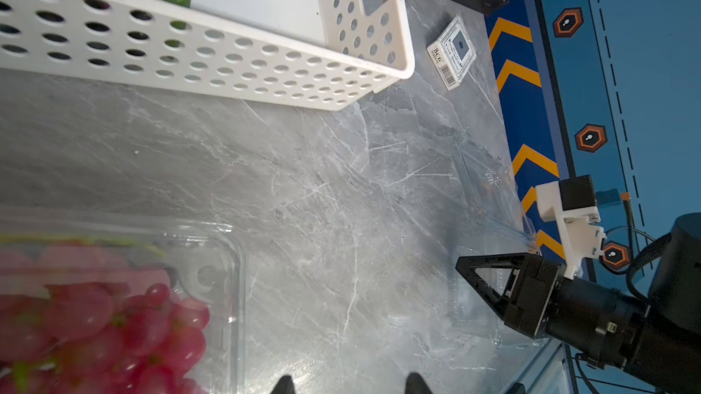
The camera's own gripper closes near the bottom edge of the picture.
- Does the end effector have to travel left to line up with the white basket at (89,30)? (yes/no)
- yes
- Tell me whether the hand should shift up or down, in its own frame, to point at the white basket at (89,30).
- up
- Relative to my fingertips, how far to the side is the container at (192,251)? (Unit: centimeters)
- 10.2 cm to the left
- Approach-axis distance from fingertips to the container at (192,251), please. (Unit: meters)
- 0.100 m
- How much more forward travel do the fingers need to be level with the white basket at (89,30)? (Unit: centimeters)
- 8.4 cm
